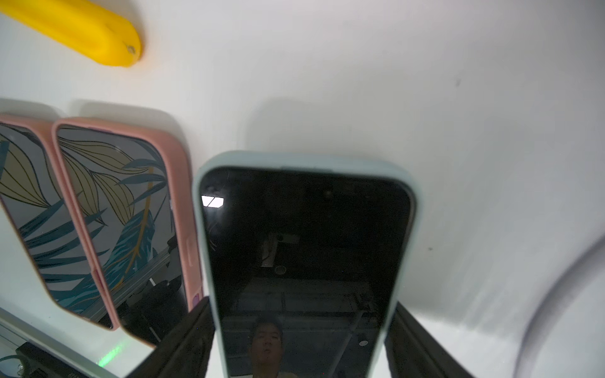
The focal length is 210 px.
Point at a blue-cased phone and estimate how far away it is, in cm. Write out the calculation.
Position in the image: (304, 229)
Edges: (201, 264), (402, 264)
Size in pixels = 402 - 201 = 201 px
Actual size: about 7.3 cm
Depth = focal length * actual size / size in pixels = 210 * 7.3 / 201 = 7.6 cm
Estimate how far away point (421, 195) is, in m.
0.07
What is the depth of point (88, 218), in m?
0.12
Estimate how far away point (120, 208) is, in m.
0.11
